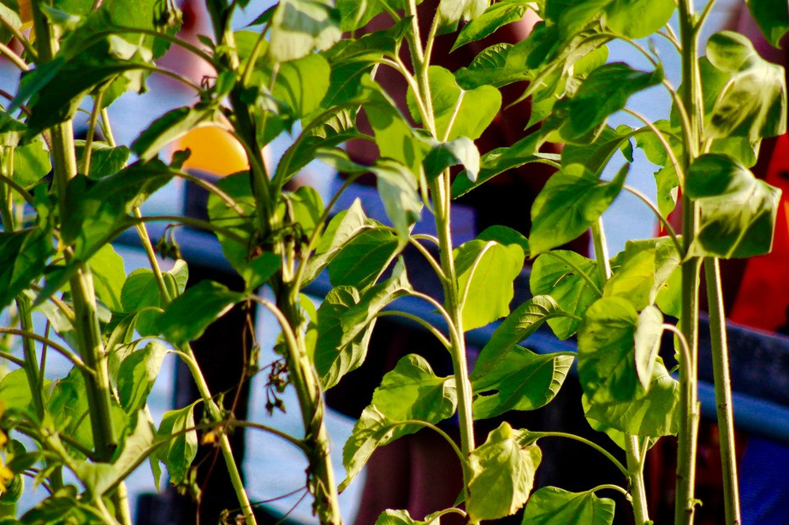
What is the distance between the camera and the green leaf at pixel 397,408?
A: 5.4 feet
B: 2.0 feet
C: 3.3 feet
A
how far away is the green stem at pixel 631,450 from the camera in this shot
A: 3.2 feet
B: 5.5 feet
B
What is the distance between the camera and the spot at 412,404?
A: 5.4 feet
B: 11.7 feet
A
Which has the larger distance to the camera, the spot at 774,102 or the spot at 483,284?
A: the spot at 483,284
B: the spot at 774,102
A
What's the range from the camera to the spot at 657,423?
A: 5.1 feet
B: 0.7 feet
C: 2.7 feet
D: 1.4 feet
A
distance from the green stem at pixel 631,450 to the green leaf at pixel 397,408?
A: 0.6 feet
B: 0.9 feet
B
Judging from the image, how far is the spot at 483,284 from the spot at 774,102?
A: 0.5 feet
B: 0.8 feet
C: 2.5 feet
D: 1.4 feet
D
